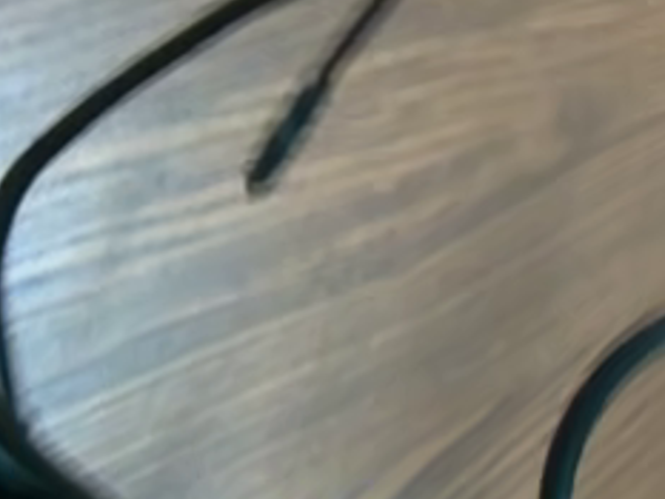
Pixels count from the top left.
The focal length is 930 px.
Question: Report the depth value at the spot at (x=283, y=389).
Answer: 14.9 in

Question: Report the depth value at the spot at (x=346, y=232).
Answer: 15.6 in

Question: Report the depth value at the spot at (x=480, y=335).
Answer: 16.4 in

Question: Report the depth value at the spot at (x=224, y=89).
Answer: 15.1 in

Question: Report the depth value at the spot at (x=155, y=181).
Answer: 14.5 in

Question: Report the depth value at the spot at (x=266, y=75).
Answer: 15.4 in

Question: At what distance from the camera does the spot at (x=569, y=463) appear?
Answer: 16.9 in

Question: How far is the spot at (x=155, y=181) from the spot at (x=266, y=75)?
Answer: 2.5 in

